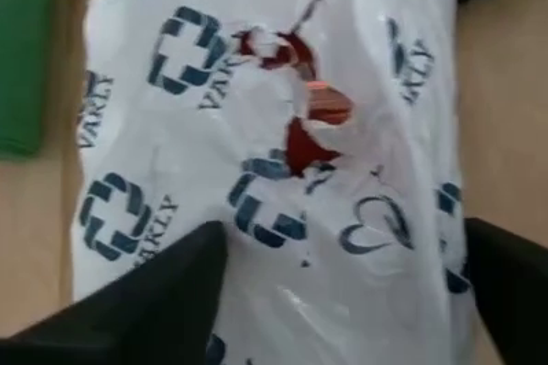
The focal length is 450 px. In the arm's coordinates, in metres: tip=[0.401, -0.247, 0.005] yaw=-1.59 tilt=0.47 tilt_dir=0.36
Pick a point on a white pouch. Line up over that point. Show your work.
White pouch: at (282, 166)
Spot straight below the gripper: (338, 233)
Error right in the image ≈ -0.012 m
Error up in the image ≈ 0.017 m
Image right, in the arm's axes = (cos(yaw), sin(yaw)) = (cos(-1.59), sin(-1.59)) = (-0.019, -1.000)
Image up, in the arm's axes = (-sin(yaw), cos(yaw)) = (1.000, -0.019)
Move = error right × image right + error up × image up = -0.012 × (-0.019, -1.000) + 0.017 × (1.000, -0.019) = (0.017, 0.012) m
Goal = tip + move = (0.401, -0.247) + (0.017, 0.012) = (0.418, -0.235) m
Distance to move = √(0.017² + 0.012²) = 0.021 m
Lined up to begin with (within 0.02 m)? 0.021 ≥ 0.02, so no
